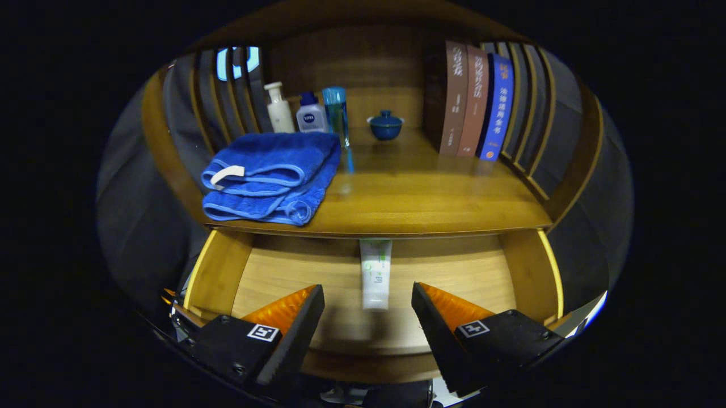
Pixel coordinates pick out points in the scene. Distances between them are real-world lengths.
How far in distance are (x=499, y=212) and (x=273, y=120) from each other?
426 millimetres

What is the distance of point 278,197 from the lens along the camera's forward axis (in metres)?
0.19

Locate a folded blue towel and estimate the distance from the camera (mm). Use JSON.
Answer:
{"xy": [272, 175], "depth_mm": 194}

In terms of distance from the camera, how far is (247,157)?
21.3 centimetres

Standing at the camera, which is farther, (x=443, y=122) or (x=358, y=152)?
(x=358, y=152)

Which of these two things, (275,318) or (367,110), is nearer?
(275,318)

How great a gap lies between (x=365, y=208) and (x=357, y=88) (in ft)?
1.19

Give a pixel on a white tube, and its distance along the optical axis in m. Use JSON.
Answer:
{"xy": [375, 275], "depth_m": 0.254}

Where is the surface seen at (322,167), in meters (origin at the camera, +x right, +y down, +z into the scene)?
(-0.060, -0.069, 0.241)

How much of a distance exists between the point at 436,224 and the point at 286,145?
0.23m

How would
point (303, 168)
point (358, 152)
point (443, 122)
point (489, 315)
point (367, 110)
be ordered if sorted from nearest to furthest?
point (489, 315)
point (303, 168)
point (443, 122)
point (358, 152)
point (367, 110)

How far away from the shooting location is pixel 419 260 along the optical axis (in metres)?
0.28

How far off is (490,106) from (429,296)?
1.086ft

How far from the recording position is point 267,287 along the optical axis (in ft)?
0.84

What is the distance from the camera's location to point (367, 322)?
21.8cm

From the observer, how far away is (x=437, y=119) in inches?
11.43

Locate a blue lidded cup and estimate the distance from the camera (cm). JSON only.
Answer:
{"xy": [385, 124], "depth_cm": 32.2}

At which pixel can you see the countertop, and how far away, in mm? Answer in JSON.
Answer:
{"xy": [420, 204], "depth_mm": 217}

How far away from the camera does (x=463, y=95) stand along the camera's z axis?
0.21 meters

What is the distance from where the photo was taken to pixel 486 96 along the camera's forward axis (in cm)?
19.6

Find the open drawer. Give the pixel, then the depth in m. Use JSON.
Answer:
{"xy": [218, 272], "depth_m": 0.206}

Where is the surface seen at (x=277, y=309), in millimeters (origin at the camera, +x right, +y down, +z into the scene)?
(-56, 70, 90)
